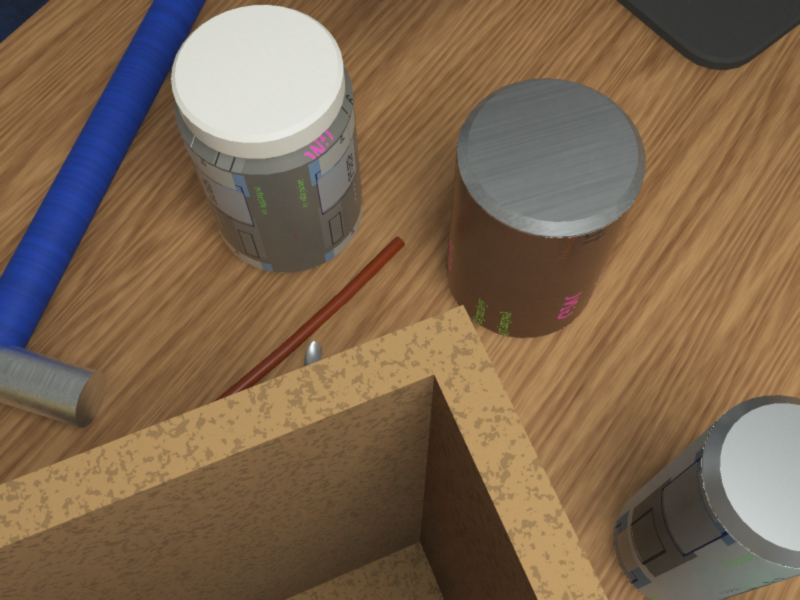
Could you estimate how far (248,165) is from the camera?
0.35 meters

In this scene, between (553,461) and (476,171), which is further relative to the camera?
(553,461)

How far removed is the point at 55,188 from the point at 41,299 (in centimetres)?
5.7

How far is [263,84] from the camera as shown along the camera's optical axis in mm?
348

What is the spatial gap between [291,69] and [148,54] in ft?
0.51

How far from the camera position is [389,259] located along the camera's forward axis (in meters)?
0.44

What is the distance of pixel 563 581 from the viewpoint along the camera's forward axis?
0.17 meters

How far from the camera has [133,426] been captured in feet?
1.34

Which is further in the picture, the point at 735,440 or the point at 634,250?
the point at 634,250

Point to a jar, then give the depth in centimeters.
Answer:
[271,135], 33.8 centimeters

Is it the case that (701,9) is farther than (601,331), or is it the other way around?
(701,9)

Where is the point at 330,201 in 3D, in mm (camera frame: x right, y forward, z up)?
(-31, 393, 44)

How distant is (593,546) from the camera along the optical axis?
15.16 inches

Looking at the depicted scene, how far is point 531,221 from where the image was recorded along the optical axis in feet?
1.08

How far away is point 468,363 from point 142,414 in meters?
0.27

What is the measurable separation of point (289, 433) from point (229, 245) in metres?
0.27

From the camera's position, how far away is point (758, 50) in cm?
48.8

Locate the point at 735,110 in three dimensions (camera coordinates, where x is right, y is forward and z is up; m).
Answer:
(0.184, 0.481, 0.104)
